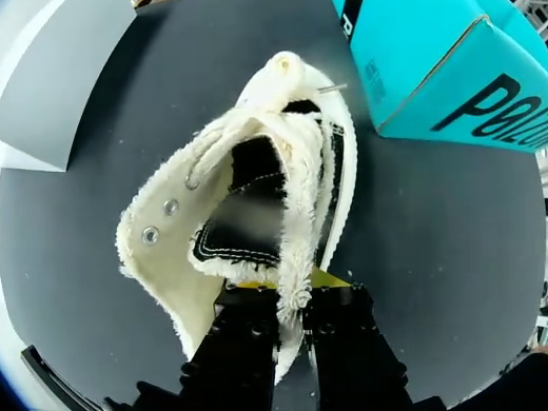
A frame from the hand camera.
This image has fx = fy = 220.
Input: What depth would a depth sensor at the camera report for the surface at column 136, row 35?
Output: 216 mm or so.
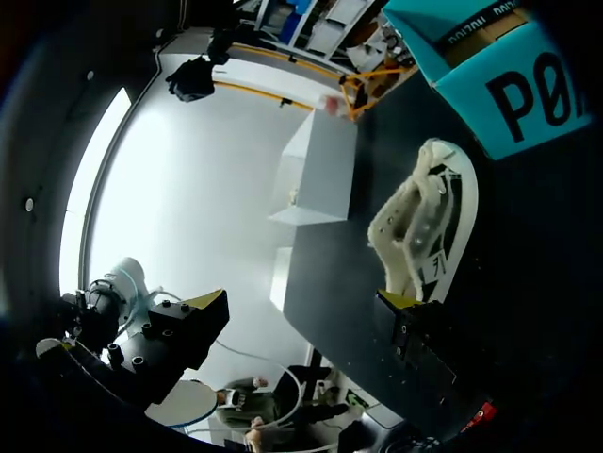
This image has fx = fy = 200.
Input: What depth would a depth sensor at the camera report for the surface at column 354, row 145?
Output: 523 mm or so.
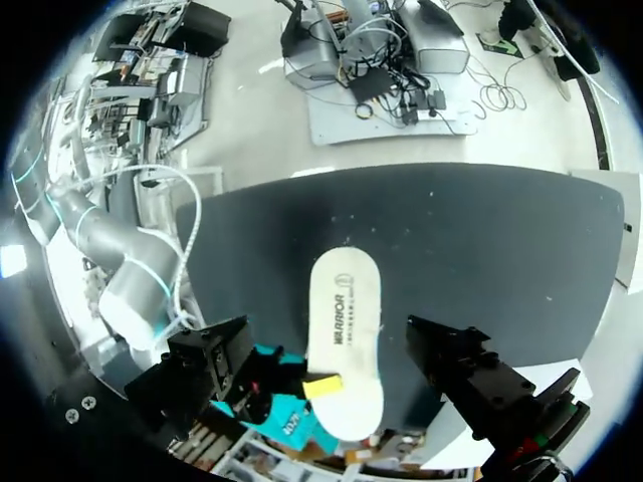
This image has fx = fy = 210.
Input: What depth would a depth sensor at the camera report for the surface at column 281, row 255?
Output: 398 mm or so.
